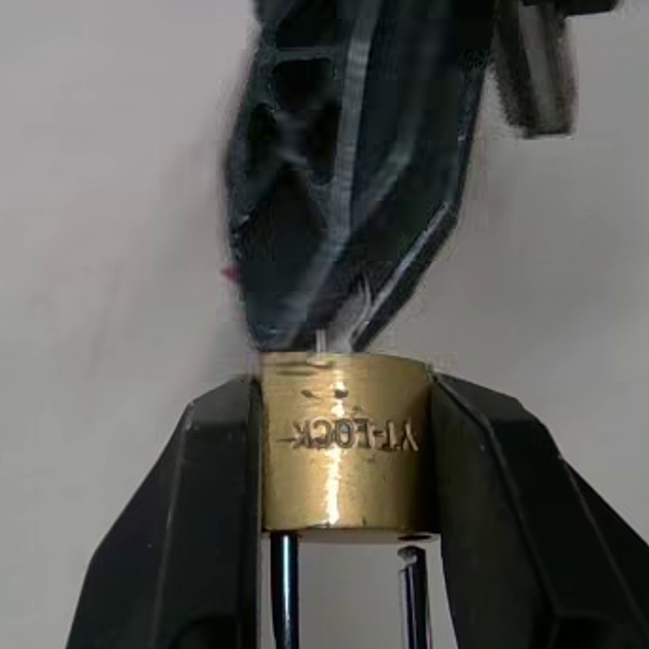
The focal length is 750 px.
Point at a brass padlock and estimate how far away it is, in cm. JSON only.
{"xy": [341, 449], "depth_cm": 8.8}
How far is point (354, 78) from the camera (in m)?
0.087
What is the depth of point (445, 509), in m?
0.089
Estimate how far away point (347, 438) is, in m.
0.088
